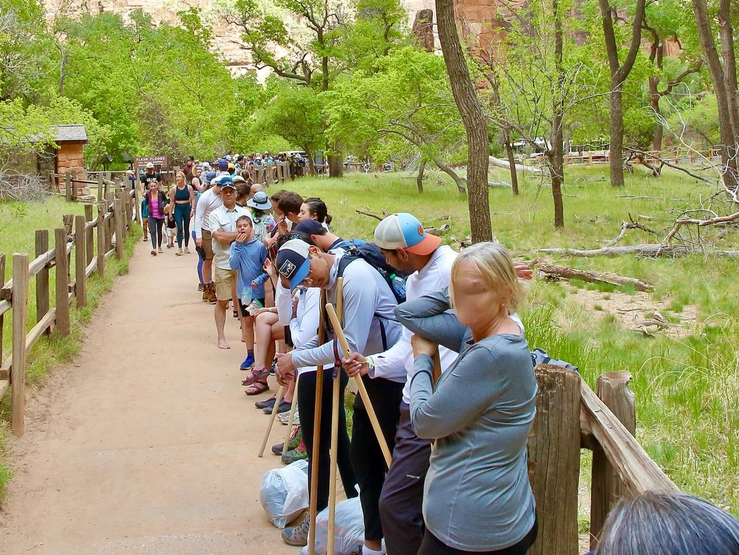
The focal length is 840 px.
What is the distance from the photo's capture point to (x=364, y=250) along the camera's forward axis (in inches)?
174

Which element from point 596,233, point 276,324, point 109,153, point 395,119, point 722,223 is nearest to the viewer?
point 276,324

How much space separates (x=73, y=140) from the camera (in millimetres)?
35293

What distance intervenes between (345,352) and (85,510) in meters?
2.71

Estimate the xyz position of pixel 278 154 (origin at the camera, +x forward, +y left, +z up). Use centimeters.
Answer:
(5892, 641, 867)

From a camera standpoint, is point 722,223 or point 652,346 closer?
point 652,346

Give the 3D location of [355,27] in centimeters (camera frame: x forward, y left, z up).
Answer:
(4197, 71, 1253)

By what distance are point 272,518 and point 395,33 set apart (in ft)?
135

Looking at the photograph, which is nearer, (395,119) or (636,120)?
(395,119)

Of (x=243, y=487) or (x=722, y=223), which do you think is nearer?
(x=243, y=487)

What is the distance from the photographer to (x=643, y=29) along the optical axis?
1464 inches

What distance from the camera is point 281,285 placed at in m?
6.14

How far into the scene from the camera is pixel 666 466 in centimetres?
473

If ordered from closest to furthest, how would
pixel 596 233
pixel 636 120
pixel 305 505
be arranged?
pixel 305 505, pixel 596 233, pixel 636 120

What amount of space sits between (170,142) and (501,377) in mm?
43351

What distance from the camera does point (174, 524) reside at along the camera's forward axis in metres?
5.29

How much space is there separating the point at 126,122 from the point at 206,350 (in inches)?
1704

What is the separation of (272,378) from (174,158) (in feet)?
121

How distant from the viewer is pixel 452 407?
2595 millimetres

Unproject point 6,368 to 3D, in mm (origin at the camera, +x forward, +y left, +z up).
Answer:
(6791, 2992, -750)

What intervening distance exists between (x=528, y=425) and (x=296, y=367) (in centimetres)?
218

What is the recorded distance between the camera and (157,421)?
24.1ft

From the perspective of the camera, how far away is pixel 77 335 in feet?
32.6
